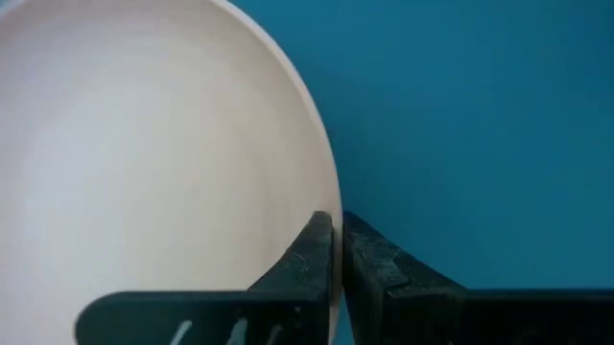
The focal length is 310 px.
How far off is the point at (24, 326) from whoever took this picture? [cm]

14 centimeters.

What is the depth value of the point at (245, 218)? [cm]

14 centimeters.

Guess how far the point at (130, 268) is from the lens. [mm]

145 millimeters.

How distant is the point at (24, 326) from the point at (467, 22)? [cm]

24 centimeters.

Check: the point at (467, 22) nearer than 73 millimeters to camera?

No.

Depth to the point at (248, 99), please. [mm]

129 millimeters.

